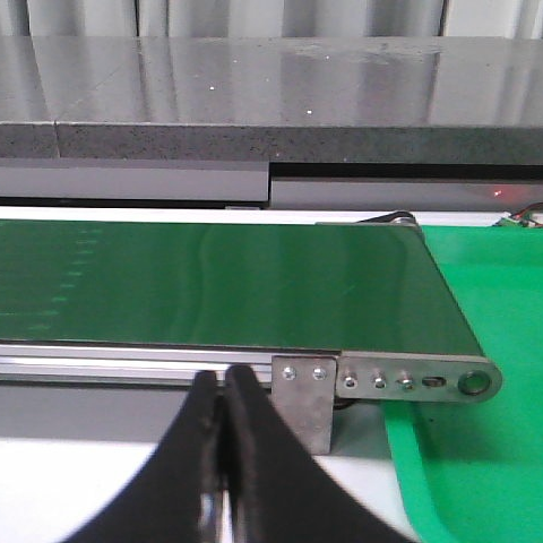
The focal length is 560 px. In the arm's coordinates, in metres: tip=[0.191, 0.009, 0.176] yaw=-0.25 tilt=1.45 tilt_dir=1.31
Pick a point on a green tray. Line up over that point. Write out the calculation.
Green tray: pixel (490, 472)
Spot straight below the gripper: below the picture
Error right in the picture ≈ 0.145 m
Error up in the picture ≈ 0.129 m
Picture right, in the arm's axes = (cos(yaw), sin(yaw)) = (cos(-0.25), sin(-0.25)) = (0.969, -0.247)
Picture up, in the arm's axes = (-sin(yaw), cos(yaw)) = (0.247, 0.969)
Move = error right * picture right + error up * picture up = 0.145 * (0.969, -0.247) + 0.129 * (0.247, 0.969) = (0.172, 0.089) m
New position = tip + move = (0.191, 0.009) + (0.172, 0.089) = (0.363, 0.098) m
Distance to move = sqrt(0.172^2 + 0.089^2) = 0.194 m
Lined up already (within 0.02 m)? 0.194 >= 0.02, so no
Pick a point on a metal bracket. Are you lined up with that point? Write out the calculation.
Metal bracket: pixel (302, 379)
Spot straight below the gripper: below the picture
Error right in the picture ≈ 0.041 m
Error up in the picture ≈ 0.145 m
Picture right, in the arm's axes = (cos(yaw), sin(yaw)) = (cos(-0.25), sin(-0.25)) = (0.969, -0.247)
Picture up, in the arm's axes = (-sin(yaw), cos(yaw)) = (0.247, 0.969)
Move = error right * picture right + error up * picture up = 0.041 * (0.969, -0.247) + 0.145 * (0.247, 0.969) = (0.076, 0.130) m
New position = tip + move = (0.191, 0.009) + (0.076, 0.130) = (0.267, 0.139) m
Distance to move = sqrt(0.076^2 + 0.130^2) = 0.151 m
Lined up (within 0.02 m)? 0.151 >= 0.02, so no
